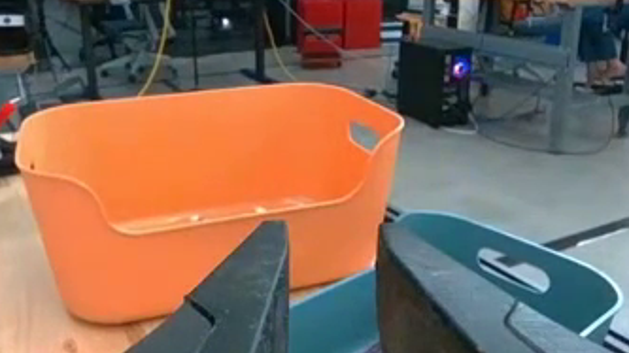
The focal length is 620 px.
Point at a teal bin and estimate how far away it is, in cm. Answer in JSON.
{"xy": [577, 299], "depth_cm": 31.8}
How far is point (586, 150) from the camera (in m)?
2.995
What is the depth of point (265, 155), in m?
0.590
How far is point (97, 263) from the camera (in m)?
0.402
